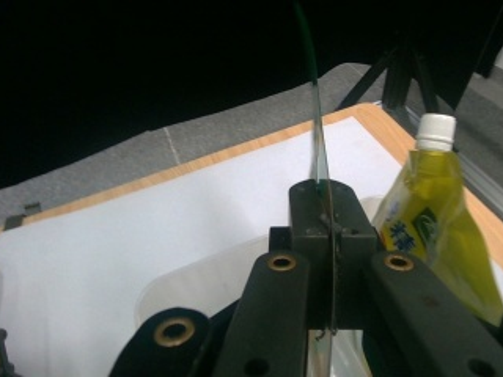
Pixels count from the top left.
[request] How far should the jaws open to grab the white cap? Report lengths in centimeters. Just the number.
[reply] 1.9
